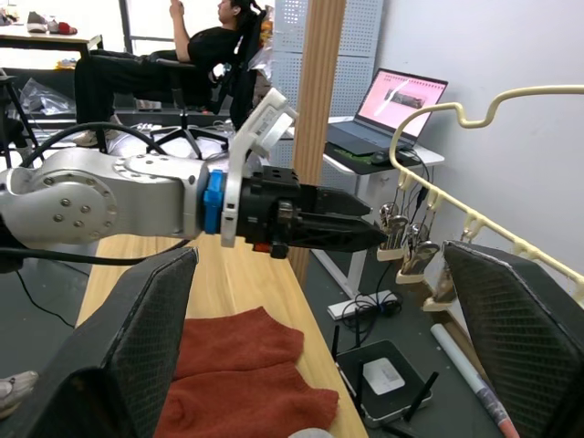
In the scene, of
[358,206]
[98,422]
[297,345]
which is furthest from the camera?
[297,345]

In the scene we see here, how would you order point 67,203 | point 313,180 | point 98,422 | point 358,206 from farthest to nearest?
point 313,180 → point 358,206 → point 67,203 → point 98,422

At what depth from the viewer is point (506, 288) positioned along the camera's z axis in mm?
77

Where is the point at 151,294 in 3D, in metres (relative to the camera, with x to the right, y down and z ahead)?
(-0.029, 0.016, 0.074)

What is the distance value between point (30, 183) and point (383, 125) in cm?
122.2

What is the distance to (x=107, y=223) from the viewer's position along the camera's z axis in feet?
0.76

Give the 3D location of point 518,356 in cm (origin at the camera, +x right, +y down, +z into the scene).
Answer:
(4.7, 2.9, 7.3)

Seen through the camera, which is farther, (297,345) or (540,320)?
(297,345)

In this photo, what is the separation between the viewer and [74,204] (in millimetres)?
219

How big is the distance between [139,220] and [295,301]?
11.46 inches

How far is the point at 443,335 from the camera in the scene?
1241 millimetres

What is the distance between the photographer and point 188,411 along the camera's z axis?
331mm

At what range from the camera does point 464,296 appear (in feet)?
0.31

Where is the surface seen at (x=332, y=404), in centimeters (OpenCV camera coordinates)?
(4.0, 18.3, 34.7)

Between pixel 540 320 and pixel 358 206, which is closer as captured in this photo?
pixel 540 320

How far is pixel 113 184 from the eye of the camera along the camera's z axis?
0.730 feet

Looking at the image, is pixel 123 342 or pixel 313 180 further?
pixel 313 180

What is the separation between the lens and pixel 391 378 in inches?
42.12

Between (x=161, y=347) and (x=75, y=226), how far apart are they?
0.608 ft

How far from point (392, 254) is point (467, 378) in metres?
1.08

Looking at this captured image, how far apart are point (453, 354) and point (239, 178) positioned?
47.49 inches

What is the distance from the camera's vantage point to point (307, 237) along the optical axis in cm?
25.2

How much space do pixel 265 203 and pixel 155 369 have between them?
0.570 feet
